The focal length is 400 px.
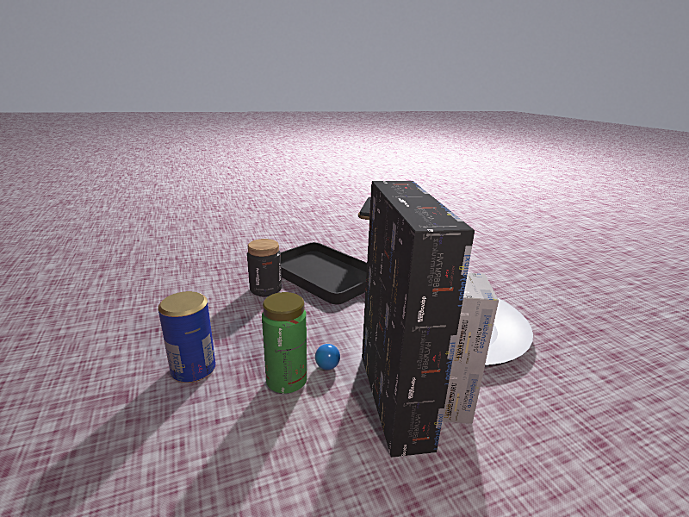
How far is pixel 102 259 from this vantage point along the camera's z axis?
3.180ft

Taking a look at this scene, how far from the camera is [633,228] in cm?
128.4

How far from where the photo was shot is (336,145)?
8.712 ft

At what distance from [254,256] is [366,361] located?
318 millimetres

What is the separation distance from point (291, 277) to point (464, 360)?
475 mm

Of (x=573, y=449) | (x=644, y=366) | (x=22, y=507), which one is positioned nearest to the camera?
(x=22, y=507)

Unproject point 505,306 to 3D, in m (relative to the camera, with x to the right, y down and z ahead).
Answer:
(0.317, 0.094, 0.789)

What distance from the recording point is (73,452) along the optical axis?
1.581 feet

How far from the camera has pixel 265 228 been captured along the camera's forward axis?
1193 mm

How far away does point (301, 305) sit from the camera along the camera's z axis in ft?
1.768

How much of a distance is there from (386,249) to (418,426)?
0.694 feet

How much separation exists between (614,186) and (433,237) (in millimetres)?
1849

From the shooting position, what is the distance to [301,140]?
109.64 inches

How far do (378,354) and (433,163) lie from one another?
1.822 m

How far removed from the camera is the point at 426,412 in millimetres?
464

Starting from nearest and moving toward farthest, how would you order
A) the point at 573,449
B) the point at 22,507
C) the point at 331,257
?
the point at 22,507, the point at 573,449, the point at 331,257

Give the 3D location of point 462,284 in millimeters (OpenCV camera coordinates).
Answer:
(117, 26, 398)

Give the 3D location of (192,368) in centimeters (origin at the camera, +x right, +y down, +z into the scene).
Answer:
(-22.0, 15.9, 58.2)

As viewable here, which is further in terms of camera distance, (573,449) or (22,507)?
(573,449)

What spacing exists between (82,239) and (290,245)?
0.561 metres

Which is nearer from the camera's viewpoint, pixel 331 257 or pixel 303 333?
pixel 303 333

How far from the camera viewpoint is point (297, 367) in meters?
0.563
